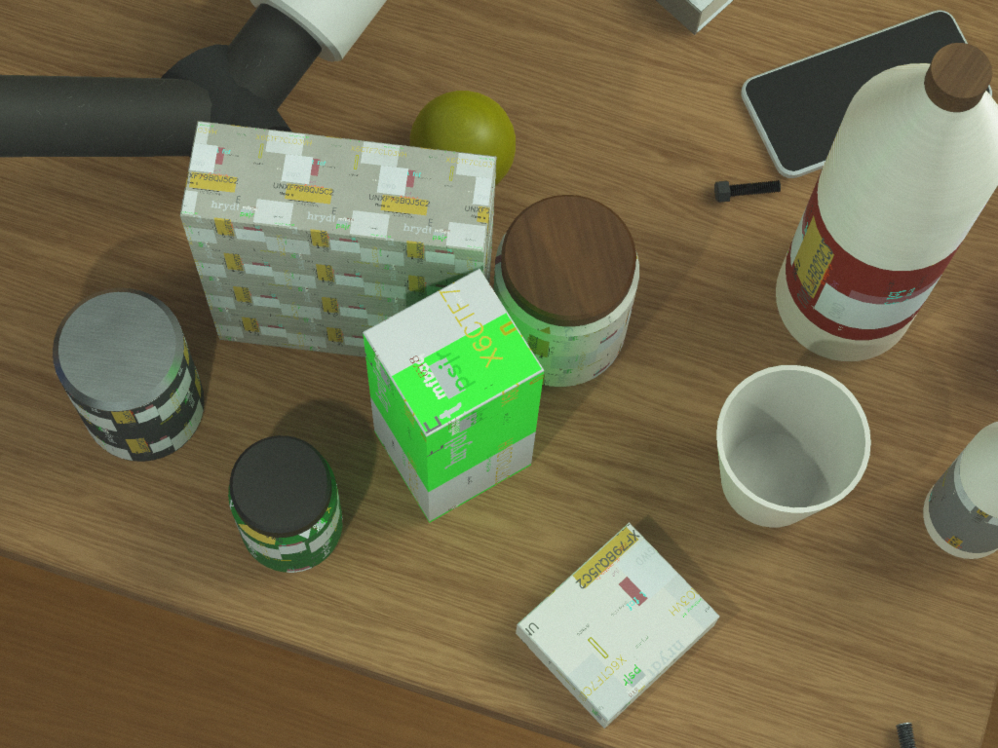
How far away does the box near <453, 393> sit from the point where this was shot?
Around 108 centimetres.

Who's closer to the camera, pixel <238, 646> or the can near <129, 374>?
The can near <129, 374>, I think.

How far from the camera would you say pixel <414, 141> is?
About 127 centimetres.

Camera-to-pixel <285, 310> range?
I'd estimate 121 centimetres.

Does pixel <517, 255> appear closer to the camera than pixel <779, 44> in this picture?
Yes

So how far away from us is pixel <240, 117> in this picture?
About 121 centimetres from the camera.

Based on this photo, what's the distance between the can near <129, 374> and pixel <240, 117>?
About 17 centimetres, straight-line.

